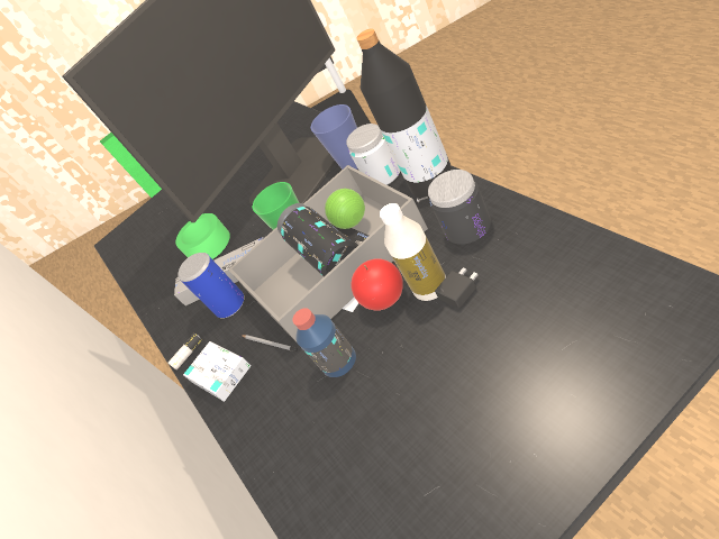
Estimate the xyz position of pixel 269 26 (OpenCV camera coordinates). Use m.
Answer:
(-0.182, -0.490, 1.186)

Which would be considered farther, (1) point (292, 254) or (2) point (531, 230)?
(1) point (292, 254)

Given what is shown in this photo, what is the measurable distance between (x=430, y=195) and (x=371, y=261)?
0.139m

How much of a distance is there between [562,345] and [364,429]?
293mm

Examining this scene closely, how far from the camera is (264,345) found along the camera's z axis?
1.016 meters

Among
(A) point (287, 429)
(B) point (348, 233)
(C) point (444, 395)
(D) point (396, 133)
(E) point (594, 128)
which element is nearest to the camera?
(C) point (444, 395)

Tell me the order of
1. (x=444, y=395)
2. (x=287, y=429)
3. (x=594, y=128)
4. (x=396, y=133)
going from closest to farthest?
(x=444, y=395) < (x=287, y=429) < (x=396, y=133) < (x=594, y=128)

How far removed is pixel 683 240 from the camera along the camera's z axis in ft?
5.995

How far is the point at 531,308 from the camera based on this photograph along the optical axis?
83.5cm

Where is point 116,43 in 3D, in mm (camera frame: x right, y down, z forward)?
(-393, -366, 951)

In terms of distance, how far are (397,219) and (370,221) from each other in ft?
0.935

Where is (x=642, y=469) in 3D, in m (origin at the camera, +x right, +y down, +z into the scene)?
(0.704, 0.500, 1.465)

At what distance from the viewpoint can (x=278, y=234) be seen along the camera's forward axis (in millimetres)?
1094

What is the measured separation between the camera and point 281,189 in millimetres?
1144

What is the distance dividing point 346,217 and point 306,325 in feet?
0.896

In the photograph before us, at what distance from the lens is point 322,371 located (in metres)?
0.903

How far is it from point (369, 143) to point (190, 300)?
0.470m

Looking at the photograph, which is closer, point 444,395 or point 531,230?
point 444,395

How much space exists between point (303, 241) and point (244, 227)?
0.333m

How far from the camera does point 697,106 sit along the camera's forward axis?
7.089ft

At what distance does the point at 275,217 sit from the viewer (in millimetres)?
1094

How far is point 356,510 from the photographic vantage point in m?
0.752

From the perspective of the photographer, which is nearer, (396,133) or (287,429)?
(287,429)
